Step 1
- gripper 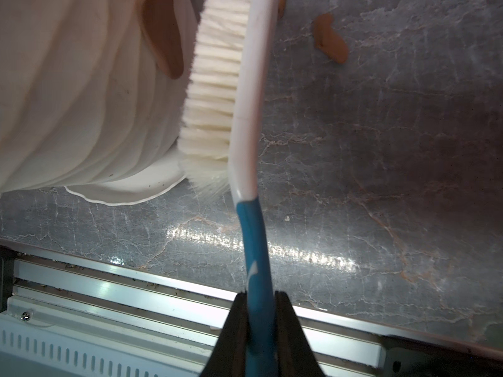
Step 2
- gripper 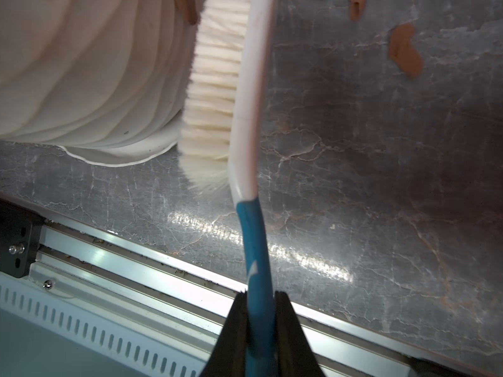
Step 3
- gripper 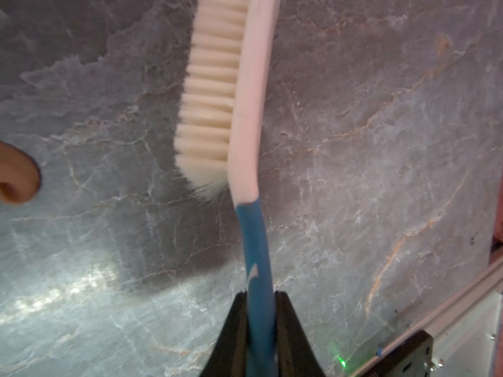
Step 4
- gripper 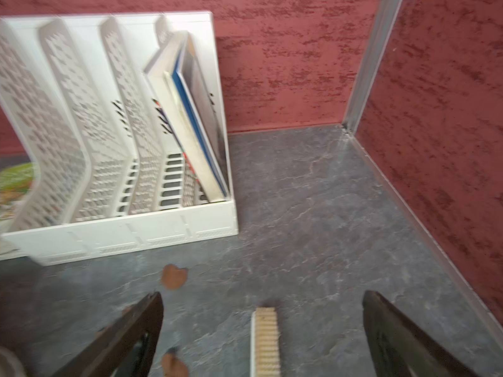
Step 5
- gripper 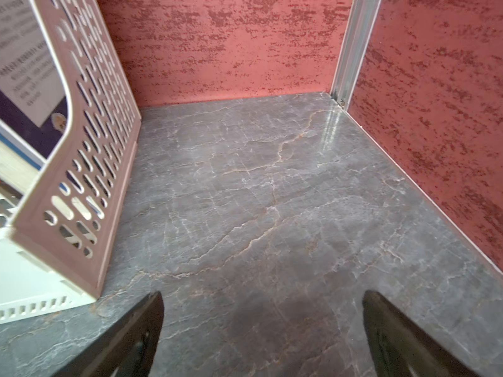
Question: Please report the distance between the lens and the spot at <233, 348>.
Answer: The camera is 6.0 inches from the spot at <233, 348>.

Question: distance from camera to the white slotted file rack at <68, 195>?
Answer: 6.2 inches from the camera.

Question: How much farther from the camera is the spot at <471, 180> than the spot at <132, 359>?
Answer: Around 6.2 inches deeper.

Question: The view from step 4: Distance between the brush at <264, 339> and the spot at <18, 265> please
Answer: Estimated: 17.2 inches.

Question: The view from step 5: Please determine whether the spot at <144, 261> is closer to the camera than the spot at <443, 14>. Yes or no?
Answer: Yes

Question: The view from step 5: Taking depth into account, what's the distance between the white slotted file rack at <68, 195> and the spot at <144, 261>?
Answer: That's roughly 3.0 inches.

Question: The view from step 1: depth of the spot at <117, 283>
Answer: Roughly 9.3 inches from the viewpoint.

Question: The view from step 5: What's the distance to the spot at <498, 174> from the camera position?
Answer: About 8.5 inches.

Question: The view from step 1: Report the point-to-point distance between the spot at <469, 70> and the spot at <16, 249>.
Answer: 19.3 inches

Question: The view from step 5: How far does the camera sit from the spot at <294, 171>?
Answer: About 10.6 inches from the camera.

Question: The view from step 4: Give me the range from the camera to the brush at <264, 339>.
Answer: I'd say 10.5 inches.

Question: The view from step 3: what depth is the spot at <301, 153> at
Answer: Approximately 5.1 inches.

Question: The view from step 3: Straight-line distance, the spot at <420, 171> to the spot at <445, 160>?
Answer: Around 1.5 inches.

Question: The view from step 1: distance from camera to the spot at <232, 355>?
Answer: It's about 2.5 inches away.

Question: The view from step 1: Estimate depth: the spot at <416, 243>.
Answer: 7.2 inches.

